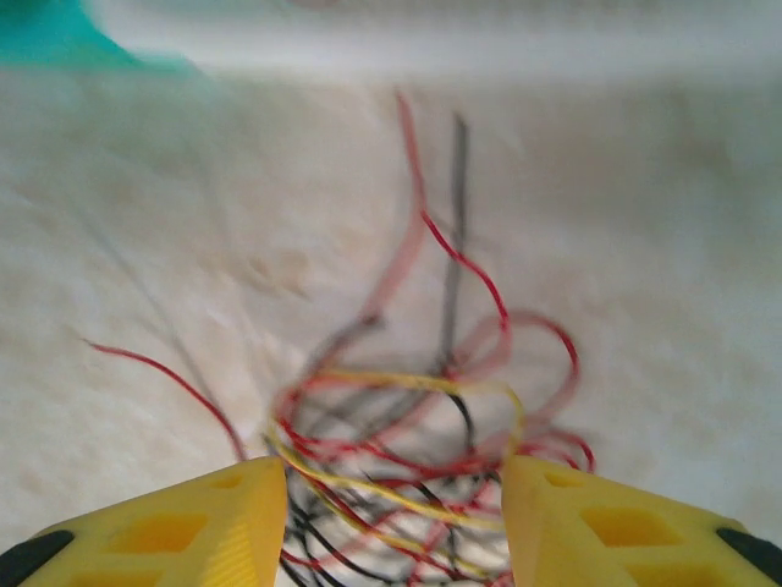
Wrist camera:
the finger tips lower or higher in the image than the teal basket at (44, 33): lower
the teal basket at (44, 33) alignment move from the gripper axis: 5.7 inches to the left, 3.4 inches up
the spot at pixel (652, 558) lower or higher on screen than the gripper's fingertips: lower
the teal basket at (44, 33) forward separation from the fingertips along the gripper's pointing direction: 6.3 inches
